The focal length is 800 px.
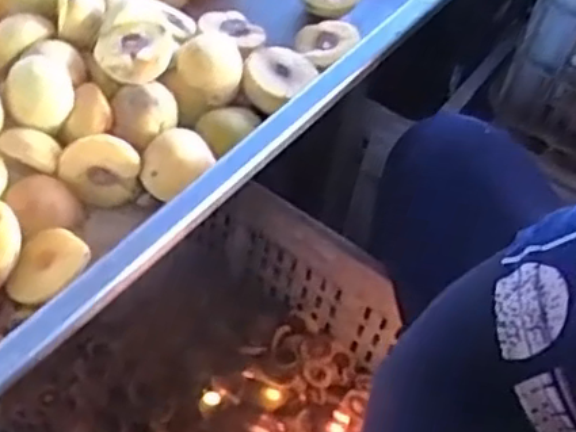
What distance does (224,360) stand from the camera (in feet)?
2.872

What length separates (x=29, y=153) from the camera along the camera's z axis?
59.7 centimetres

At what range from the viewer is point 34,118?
0.614 meters

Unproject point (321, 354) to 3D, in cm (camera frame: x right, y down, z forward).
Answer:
(3.4, 14.6, 86.3)

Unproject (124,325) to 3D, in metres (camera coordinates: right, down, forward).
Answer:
(-0.191, 0.129, 0.922)

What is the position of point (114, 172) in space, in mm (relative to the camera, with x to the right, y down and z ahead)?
(-135, -34, 610)

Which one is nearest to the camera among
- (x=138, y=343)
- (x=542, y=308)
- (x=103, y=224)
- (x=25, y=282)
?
(x=542, y=308)

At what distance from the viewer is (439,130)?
0.681 meters

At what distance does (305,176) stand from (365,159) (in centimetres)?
7.4

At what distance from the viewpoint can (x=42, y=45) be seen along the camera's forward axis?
630 millimetres

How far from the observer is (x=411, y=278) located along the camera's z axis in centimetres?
88.4

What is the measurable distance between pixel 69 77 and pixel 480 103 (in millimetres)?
482

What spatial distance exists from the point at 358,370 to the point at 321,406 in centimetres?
7.4

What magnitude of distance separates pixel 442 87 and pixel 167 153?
46.9 centimetres

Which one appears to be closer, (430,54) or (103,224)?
(103,224)

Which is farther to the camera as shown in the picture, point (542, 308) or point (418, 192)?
point (418, 192)

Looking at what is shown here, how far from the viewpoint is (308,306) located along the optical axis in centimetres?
87.4

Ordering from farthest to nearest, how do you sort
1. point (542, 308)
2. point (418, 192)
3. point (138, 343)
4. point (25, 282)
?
point (138, 343), point (418, 192), point (25, 282), point (542, 308)

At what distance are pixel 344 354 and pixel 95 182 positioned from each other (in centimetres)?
38.1

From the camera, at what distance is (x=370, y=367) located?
873 millimetres

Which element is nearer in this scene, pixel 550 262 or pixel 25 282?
pixel 550 262

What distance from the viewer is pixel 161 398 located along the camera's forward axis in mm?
837

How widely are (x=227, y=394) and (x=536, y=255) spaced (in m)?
0.549
